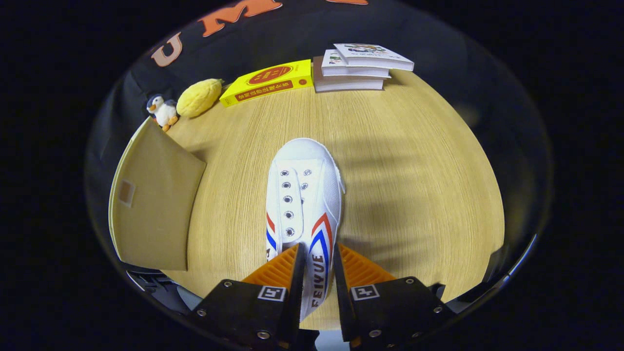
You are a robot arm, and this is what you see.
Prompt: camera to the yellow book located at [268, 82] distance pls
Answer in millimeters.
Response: about 316 mm

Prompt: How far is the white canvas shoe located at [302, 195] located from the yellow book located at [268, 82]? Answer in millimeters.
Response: about 358 mm

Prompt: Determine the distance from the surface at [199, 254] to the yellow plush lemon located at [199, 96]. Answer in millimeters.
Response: about 490 mm

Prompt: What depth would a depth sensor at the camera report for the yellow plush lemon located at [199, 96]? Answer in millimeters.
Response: about 319 mm

